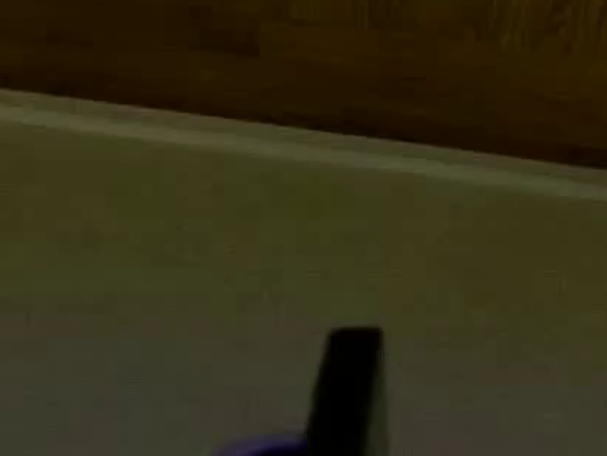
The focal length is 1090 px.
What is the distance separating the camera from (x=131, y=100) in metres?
1.573

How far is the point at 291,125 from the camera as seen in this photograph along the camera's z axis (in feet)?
4.979

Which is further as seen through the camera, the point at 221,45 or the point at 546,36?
the point at 221,45

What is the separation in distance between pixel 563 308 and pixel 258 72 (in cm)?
72.0

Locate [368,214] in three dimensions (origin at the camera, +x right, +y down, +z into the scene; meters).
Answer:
(0.070, -0.014, 1.152)

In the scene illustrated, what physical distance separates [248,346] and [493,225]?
434mm

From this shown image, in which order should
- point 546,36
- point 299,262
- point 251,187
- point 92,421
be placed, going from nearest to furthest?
1. point 92,421
2. point 299,262
3. point 251,187
4. point 546,36

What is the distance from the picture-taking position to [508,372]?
2.520 ft

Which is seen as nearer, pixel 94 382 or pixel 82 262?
pixel 94 382

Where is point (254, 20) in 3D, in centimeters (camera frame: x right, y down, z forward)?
(-6.0, -27.5, 148.9)

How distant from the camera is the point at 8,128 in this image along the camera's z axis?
141.4cm

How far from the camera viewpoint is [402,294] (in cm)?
91.4

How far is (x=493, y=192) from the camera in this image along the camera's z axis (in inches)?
50.03

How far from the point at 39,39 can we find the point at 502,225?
75.7 cm

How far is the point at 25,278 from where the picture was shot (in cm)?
90.8

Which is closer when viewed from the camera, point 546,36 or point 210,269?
point 210,269

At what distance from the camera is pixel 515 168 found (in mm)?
1343

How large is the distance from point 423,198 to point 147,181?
0.979ft

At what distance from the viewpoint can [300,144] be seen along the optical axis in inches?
54.42

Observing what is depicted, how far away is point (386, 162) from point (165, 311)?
0.567 meters

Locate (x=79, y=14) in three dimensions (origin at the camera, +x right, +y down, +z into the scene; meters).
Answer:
(-0.295, -0.287, 1.558)

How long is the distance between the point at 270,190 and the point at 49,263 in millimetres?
334

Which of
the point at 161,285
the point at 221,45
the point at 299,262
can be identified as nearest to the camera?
the point at 161,285
